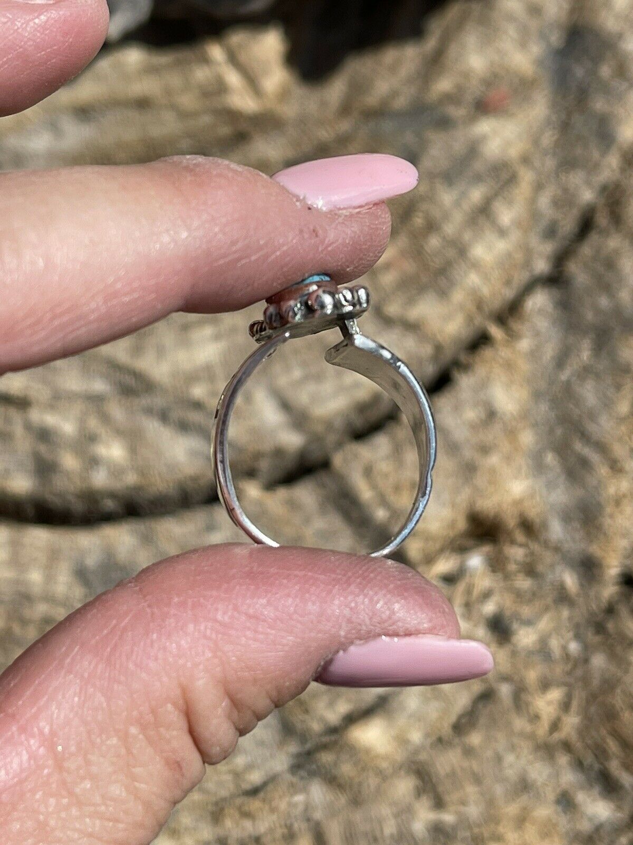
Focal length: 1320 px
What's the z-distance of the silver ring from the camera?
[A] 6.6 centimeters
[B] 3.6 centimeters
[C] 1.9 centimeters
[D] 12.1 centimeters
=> D
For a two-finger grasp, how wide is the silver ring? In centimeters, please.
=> 1.7 centimeters
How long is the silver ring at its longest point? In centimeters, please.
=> 2.5 centimeters
